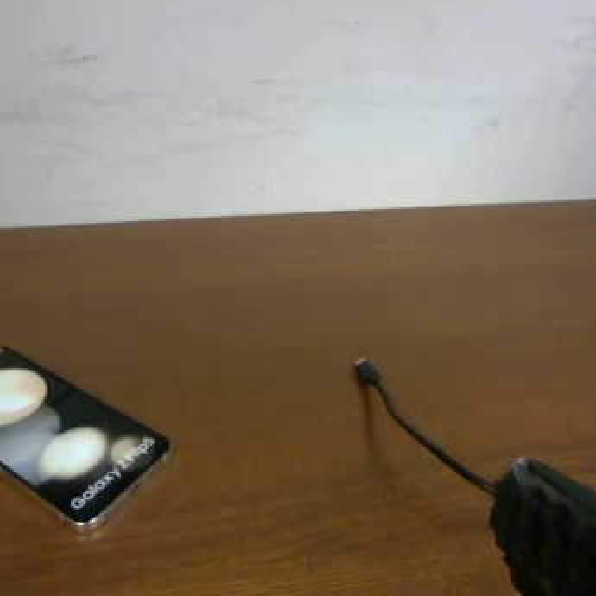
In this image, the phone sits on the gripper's left.
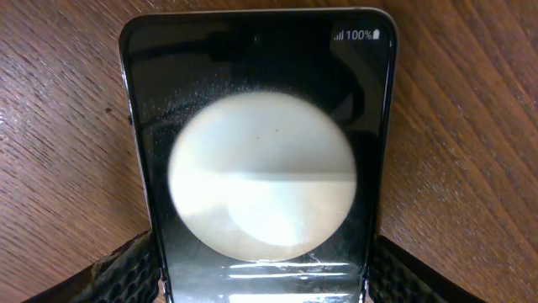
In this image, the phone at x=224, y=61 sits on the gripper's left.
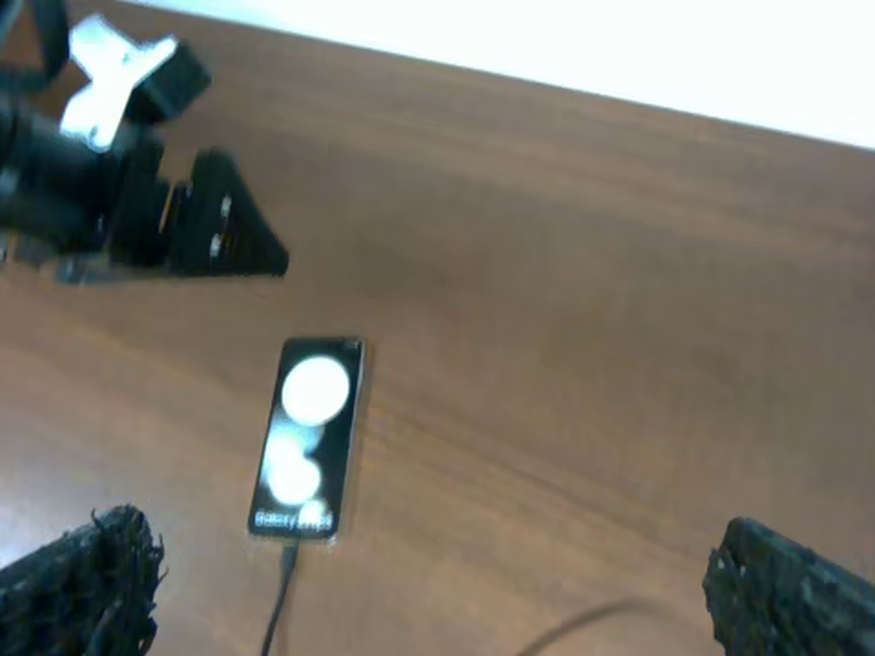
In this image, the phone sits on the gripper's left.
